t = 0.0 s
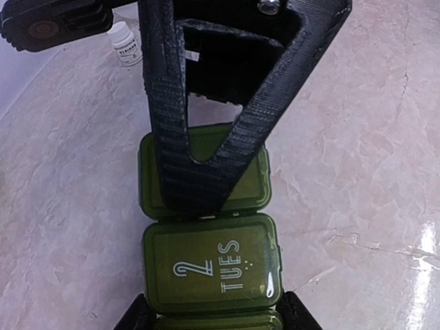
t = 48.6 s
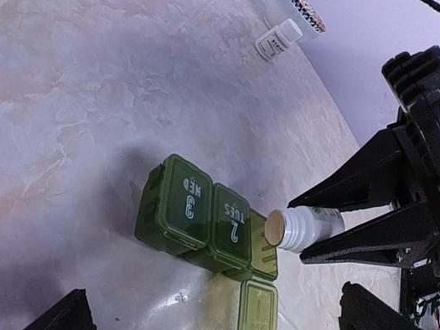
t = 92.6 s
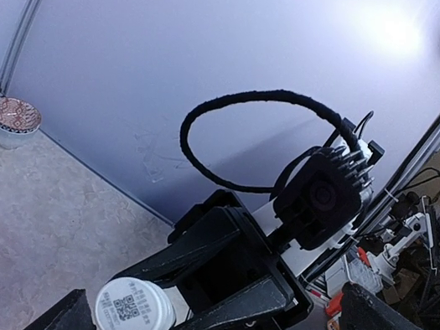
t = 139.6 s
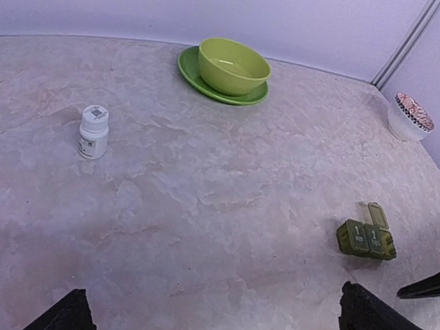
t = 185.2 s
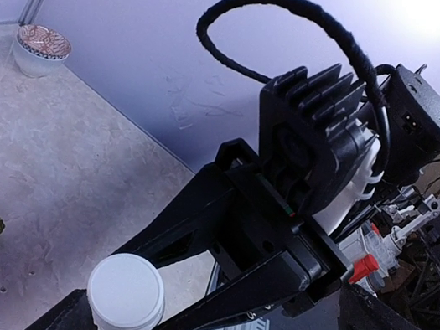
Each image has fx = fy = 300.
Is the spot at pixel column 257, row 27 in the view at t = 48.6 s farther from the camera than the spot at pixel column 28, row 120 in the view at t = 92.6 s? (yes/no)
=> No
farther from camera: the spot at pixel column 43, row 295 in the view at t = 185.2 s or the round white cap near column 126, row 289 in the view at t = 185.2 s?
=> The spot at pixel column 43, row 295 in the view at t = 185.2 s
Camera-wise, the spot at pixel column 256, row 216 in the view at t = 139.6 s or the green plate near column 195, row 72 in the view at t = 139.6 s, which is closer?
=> The spot at pixel column 256, row 216 in the view at t = 139.6 s
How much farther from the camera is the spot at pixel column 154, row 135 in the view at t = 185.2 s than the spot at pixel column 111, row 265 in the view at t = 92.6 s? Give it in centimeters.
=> 24.6 cm
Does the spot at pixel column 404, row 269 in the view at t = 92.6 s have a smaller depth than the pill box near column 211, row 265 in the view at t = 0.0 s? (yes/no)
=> No
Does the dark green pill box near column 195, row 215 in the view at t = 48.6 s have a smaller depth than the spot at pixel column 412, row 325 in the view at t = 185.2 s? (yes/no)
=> No
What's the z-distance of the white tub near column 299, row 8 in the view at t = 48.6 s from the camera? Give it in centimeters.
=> 40.6 cm
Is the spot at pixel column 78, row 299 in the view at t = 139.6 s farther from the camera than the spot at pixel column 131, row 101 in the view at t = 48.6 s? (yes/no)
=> No
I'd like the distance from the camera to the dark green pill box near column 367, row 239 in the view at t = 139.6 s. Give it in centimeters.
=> 31.2 cm
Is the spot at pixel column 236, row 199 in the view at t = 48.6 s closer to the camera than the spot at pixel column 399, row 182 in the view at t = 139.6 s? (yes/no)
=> Yes
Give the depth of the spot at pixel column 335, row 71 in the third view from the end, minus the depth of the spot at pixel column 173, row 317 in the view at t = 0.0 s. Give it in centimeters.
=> 51.3 cm
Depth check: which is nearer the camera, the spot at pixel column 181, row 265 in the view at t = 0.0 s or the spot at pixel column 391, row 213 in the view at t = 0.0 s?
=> The spot at pixel column 181, row 265 in the view at t = 0.0 s
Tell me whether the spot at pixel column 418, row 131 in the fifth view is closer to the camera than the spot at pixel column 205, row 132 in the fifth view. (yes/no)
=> Yes
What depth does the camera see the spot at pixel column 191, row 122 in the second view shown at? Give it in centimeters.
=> 20.2 cm
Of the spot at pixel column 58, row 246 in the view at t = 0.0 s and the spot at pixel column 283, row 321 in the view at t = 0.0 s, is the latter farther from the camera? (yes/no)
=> No
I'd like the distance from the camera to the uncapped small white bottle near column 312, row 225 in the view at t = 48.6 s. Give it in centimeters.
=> 16.0 cm
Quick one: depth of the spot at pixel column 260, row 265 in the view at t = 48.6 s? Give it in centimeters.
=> 15.3 cm
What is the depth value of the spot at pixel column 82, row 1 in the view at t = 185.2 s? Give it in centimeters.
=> 60.6 cm
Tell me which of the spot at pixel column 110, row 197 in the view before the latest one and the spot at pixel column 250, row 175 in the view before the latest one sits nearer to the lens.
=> The spot at pixel column 110, row 197 in the view before the latest one
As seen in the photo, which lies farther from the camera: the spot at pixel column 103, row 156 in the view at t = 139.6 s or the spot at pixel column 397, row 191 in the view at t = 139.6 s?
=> The spot at pixel column 397, row 191 in the view at t = 139.6 s
